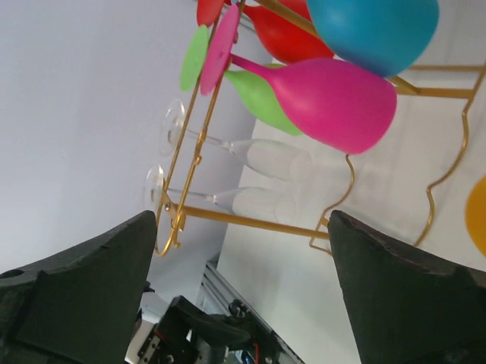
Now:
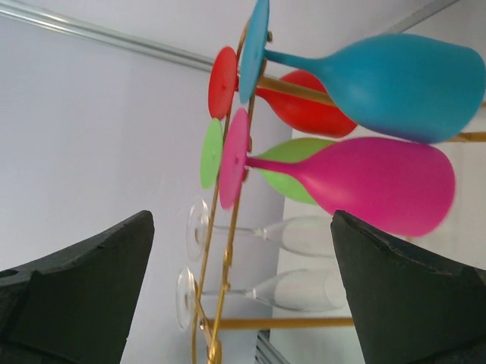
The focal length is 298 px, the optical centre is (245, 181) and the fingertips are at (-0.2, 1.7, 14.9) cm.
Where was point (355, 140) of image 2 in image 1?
[325, 61]
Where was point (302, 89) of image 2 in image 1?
[286, 10]
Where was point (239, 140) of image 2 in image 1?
[227, 35]
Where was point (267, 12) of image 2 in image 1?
out of view
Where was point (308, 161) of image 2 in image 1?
[282, 70]
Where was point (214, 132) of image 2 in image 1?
[199, 40]
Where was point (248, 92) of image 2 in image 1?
out of view
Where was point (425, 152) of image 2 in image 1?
[379, 81]
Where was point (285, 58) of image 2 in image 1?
out of view
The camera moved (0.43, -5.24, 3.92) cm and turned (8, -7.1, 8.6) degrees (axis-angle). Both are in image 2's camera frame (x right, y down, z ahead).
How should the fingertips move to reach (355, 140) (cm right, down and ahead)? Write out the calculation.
Same point in image 1: (325, 61)
Lens distortion: small
Corrected for the turn = (325, 61) rotated by (-8, 7.1, -8.6) degrees = (345, 90)
Shift in y = 90 - 140 = -50 px
Pixels from centre = 90 - 181 = -91 px
Depth = (focal length × move down - pixels from centre × move ahead) / shift = (298 × (-5.24) - (-91) × 3.92) / (-50) = (-1561.52 - (-356.72)) / (-50) = -1204.8 / (-50) = 24.1 cm
Right of the camera = (x - centre x) × depth / focal length = (355 - 245) × 24.1 / 298 = 8.9 cm
Down from the camera = (y - centre y) × depth / focal length = (140 - 181) × 24.1 / 298 = -3.3 cm
From the fingertips = (right, down, depth) - fingertips = (8.9, -3.3, 24.1) - (-0.2, 1.7, 14.9) = (9.1, -5.0, 9.2) cm
Between the fingers? no
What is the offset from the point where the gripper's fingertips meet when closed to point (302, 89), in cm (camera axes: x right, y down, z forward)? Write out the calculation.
Same point in image 1: (286, 10)
Lens distortion: small
Corrected for the turn = (286, 10) rotated by (-8, 7.1, -8.6) degrees = (298, 52)
Shift in y = 52 - 89 = -37 px
Pixels from centre = 52 - 181 = -129 px
Depth = (focal length × move down - pixels from centre × move ahead) / shift = (298 × (-5.24) - (-129) × 3.92) / (-37) = (-1561.52 - (-505.68)) / (-37) = -1055.84 / (-37) = 28.5 cm
Right of the camera = (x - centre x) × depth / focal length = (302 - 245) × 28.5 / 298 = 5.5 cm
Down from the camera = (y - centre y) × depth / focal length = (89 - 181) × 28.5 / 298 = -8.8 cm
From the fingertips = (right, down, depth) - fingertips = (5.5, -8.8, 28.5) - (-0.2, 1.7, 14.9) = (5.7, -10.5, 13.6) cm
Between the fingers? no
